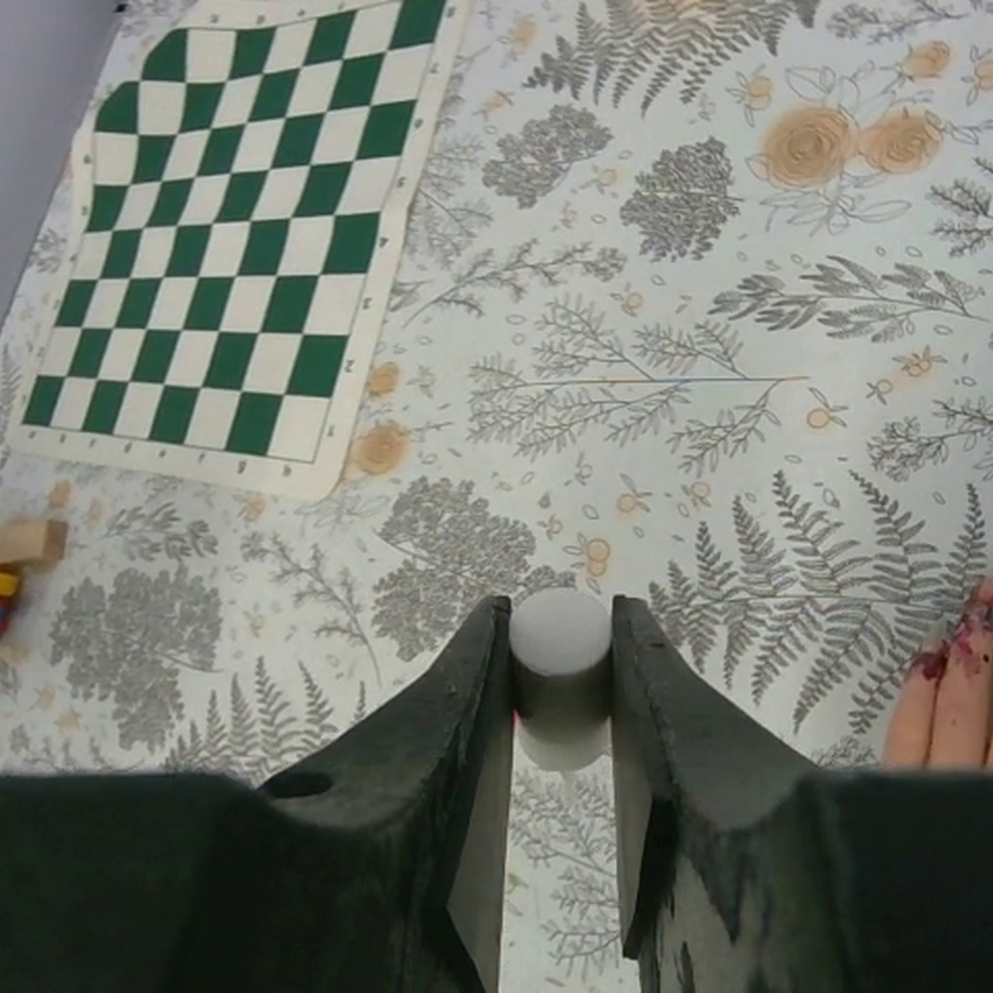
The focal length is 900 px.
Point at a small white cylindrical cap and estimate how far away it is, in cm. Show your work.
Pixel: (561, 625)
Edges: (558, 588), (564, 770)
Size in the image = sqrt((564 - 558)^2 + (770 - 588)^2) = 182 px
Physical size: about 2.8 cm
Depth = focal length * physical size / size in the image = 900 * 2.8 / 182 = 13.8 cm
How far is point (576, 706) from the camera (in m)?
0.13
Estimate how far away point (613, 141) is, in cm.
44.2
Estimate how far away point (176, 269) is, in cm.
58.7
